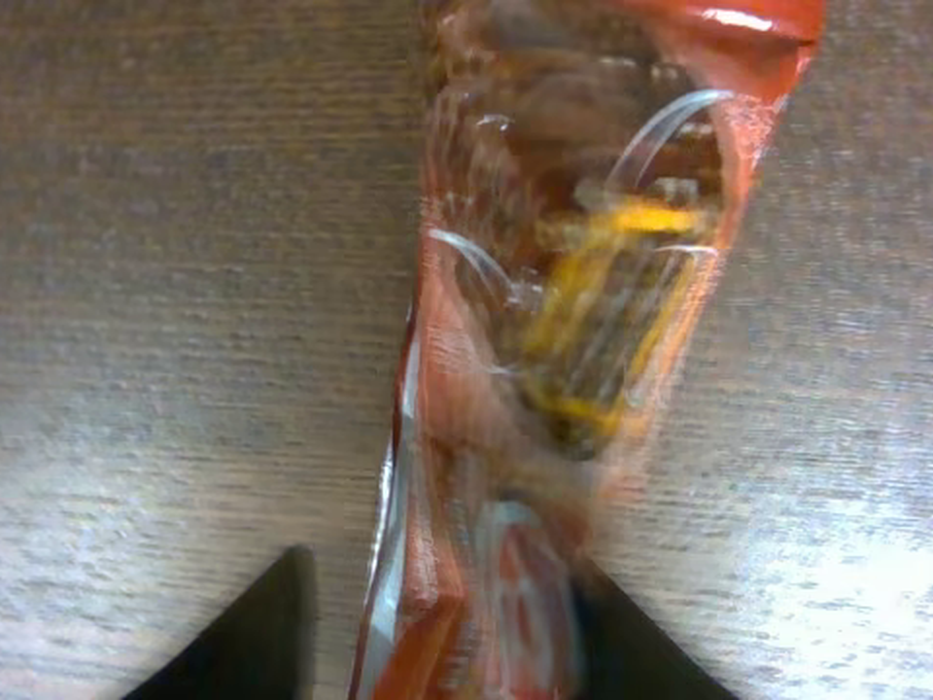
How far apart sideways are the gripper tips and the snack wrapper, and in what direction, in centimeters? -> right by 2.1 cm
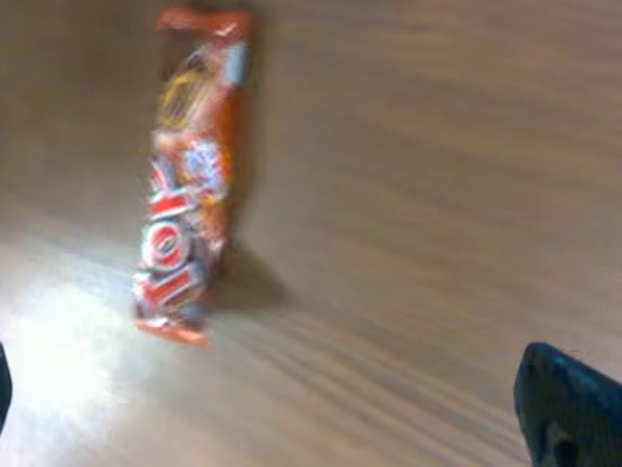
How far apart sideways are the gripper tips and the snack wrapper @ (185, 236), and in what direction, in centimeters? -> left by 3.8 cm
